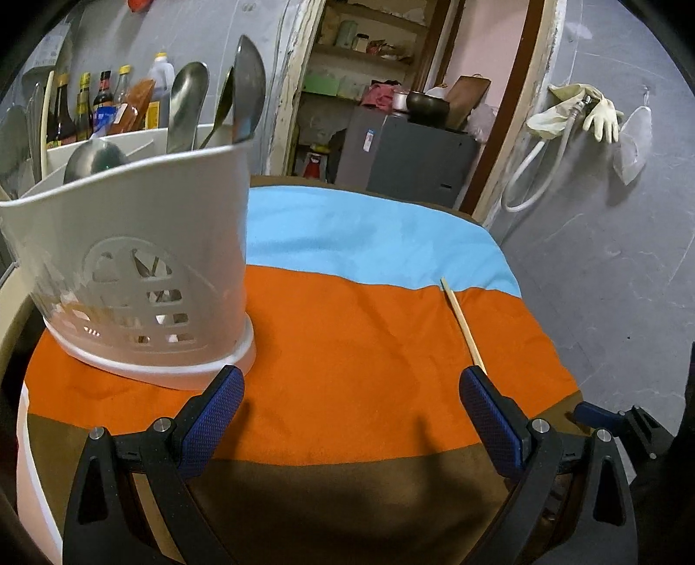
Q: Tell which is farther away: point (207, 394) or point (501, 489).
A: Point (501, 489), by depth.
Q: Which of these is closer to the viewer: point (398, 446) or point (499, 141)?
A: Point (398, 446) is in front.
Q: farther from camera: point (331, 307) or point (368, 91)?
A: Point (368, 91) is more distant.
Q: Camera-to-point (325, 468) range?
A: That's 11.3 cm.
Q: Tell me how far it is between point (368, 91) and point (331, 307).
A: Around 175.0 cm, point to point.
